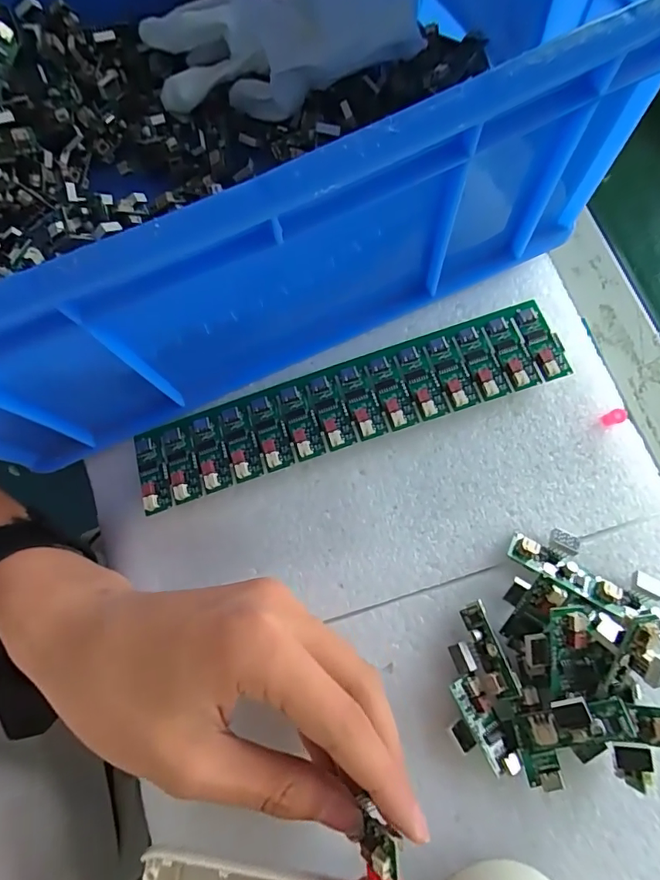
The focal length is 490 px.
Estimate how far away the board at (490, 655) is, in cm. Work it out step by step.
Edges: (465, 607), (509, 698)
Actual size ≈ 4.4 cm
Size in pixels = √((509 - 465)² + (698 - 607)²) = 101 px
Distance from the camera = focal length · actual size / size in pixels = 490 · 4.4 / 101 = 21.3 cm
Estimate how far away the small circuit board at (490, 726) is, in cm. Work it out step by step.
Edges: (457, 679), (513, 776)
Actual size ≈ 4.8 cm
Size in pixels = √((513 - 457)² + (776 - 679)²) = 112 px
Distance from the camera = focal length · actual size / size in pixels = 490 · 4.8 / 112 = 21.0 cm
